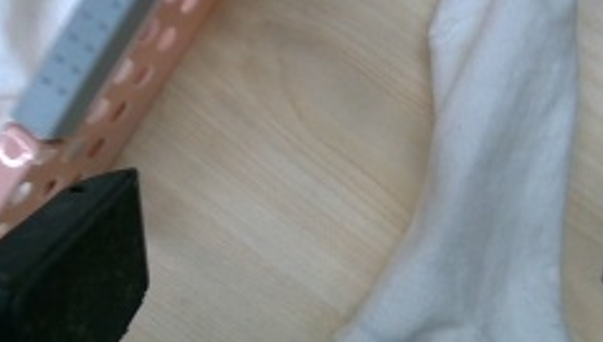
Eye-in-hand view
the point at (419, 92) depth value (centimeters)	19.6
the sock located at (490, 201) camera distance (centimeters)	18.4
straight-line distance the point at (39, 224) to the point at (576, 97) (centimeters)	16.9
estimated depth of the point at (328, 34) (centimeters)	20.0
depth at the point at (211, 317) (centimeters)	21.4
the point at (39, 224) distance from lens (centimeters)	7.8
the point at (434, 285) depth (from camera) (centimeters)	18.0
